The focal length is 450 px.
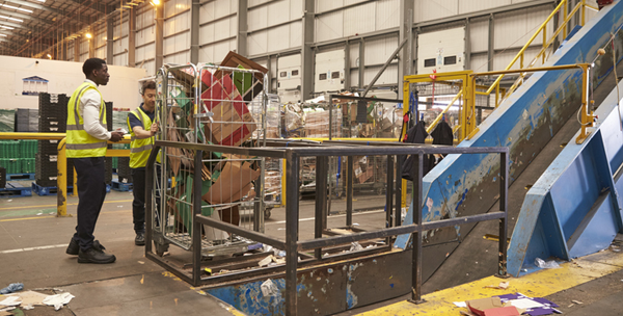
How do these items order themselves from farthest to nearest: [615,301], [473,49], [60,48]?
[60,48]
[473,49]
[615,301]

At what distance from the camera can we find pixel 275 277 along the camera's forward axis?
12.9 ft

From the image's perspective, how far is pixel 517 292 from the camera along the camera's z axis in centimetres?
350

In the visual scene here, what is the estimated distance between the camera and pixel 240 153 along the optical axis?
3051 mm

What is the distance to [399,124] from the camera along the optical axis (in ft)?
36.4

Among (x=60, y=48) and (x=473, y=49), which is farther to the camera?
(x=60, y=48)

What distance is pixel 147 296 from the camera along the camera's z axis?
129 inches

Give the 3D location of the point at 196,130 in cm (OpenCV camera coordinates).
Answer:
(-98, -23, 384)

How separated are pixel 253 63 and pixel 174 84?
0.85 metres

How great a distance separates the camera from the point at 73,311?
2.94 m

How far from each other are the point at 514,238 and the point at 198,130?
3.03m

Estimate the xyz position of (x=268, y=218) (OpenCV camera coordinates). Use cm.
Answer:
(-73, 103, 761)

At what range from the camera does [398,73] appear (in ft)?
50.0

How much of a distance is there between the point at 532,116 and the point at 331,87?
41.2 ft

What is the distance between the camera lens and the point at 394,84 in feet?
51.7

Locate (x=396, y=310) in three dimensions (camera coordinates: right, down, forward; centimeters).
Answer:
(58, 104, 307)

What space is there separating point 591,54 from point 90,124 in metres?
6.65

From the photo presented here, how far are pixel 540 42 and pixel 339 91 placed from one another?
677cm

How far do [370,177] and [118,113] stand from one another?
911 cm

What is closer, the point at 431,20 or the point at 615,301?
the point at 615,301

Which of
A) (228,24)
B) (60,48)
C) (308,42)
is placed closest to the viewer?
(308,42)

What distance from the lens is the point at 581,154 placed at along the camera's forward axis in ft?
15.3

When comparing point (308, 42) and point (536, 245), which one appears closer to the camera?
point (536, 245)
